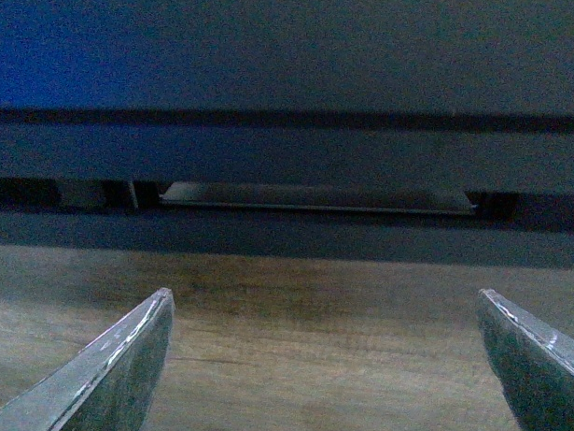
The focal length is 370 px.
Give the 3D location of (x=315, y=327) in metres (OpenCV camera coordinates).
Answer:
(0.023, 0.092, 0.303)

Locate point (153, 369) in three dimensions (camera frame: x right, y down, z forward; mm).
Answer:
(-32, 37, 89)

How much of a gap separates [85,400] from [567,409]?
0.296 feet

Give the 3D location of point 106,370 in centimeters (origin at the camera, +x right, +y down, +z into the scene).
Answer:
(-3.4, 2.9, 7.0)

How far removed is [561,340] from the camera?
7.6cm

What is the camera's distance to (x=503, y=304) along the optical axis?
89mm

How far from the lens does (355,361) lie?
0.30 metres

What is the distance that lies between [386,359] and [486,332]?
0.22m

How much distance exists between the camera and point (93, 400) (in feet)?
0.22

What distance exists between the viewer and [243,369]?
12.30 inches

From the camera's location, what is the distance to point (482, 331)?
3.88 inches

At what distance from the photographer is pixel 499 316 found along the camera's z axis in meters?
0.09

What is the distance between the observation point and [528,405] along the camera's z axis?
81 mm

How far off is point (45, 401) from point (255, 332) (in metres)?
0.26

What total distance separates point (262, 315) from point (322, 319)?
0.05 metres

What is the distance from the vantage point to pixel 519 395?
83mm
